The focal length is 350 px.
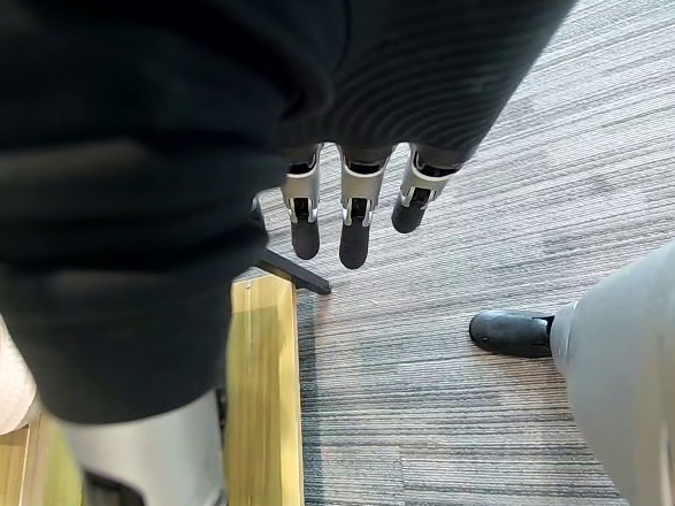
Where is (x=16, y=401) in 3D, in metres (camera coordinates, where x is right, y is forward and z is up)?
(-0.193, 0.197, -0.089)

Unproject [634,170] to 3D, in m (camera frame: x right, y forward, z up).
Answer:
(0.426, 0.519, 0.118)

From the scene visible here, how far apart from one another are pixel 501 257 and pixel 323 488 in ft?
1.578

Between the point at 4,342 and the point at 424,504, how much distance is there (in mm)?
551

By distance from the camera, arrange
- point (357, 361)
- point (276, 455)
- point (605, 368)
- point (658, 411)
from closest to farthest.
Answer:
point (658, 411) < point (605, 368) < point (276, 455) < point (357, 361)

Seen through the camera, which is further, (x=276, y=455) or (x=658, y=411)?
(x=276, y=455)

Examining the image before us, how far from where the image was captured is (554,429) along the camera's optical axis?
47.2cm

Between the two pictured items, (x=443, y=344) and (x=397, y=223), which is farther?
(x=443, y=344)

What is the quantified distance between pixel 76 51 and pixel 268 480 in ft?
1.925

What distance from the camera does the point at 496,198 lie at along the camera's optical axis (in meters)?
0.586

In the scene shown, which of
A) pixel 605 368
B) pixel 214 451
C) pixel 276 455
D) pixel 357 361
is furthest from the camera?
pixel 357 361

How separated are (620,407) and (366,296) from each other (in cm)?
47.6

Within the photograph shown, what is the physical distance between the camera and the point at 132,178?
0.038 m

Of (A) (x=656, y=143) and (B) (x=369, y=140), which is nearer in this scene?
(B) (x=369, y=140)

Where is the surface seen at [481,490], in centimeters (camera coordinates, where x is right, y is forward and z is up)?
(20.2, 48.5, -33.5)

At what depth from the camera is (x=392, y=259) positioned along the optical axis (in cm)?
63.0

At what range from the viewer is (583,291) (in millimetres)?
502

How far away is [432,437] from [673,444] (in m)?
0.450

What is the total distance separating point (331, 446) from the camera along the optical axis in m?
0.584

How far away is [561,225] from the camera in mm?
536

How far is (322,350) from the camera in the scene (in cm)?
64.0

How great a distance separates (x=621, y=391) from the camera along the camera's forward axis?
0.164 m

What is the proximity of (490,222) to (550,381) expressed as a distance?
250 millimetres
